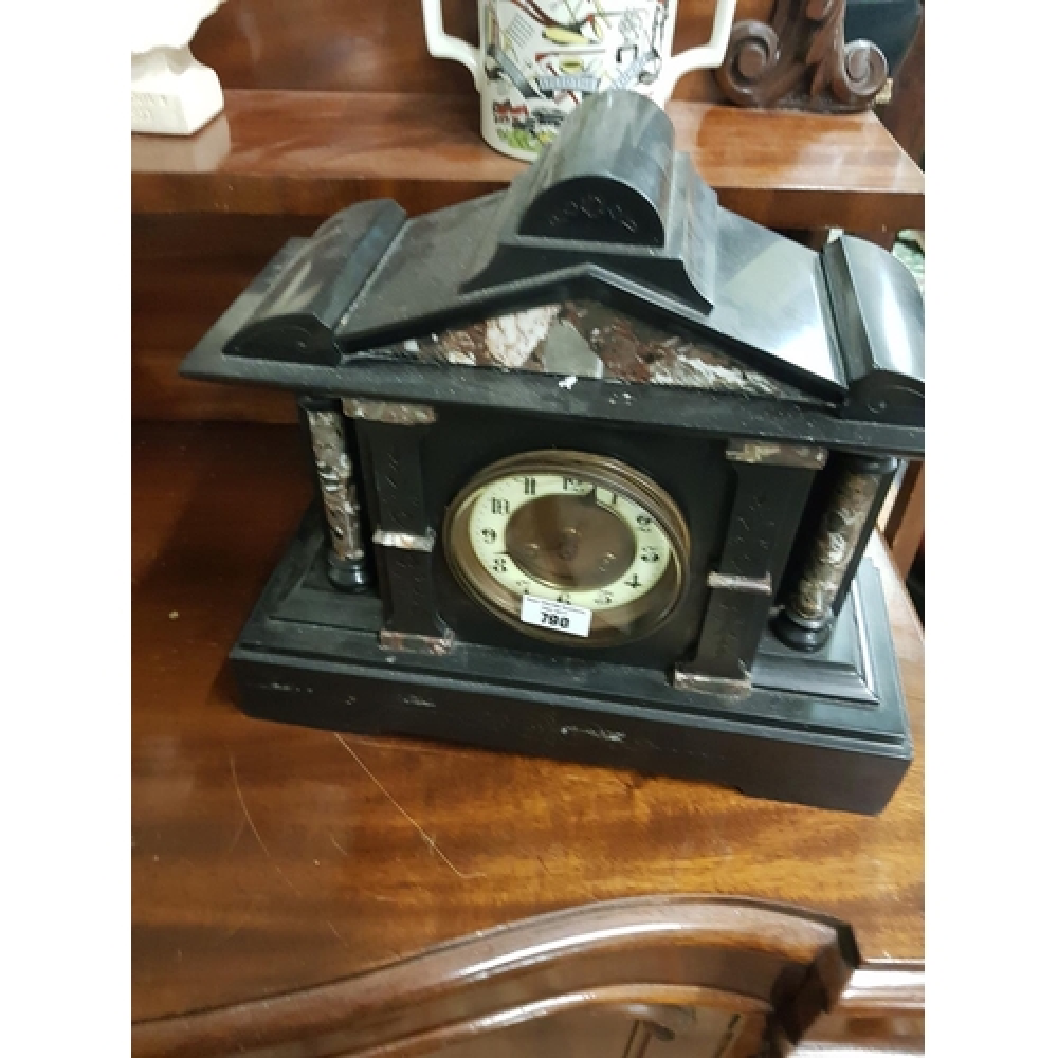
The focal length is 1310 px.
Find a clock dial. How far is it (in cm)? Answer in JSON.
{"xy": [570, 546], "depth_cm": 76.3}
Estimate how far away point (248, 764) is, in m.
0.834
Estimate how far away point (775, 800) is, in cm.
81.9
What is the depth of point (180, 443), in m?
1.085
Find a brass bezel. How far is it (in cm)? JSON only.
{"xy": [606, 479], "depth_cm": 71.5}
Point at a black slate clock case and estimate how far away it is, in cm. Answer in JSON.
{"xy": [602, 379], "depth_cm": 68.5}
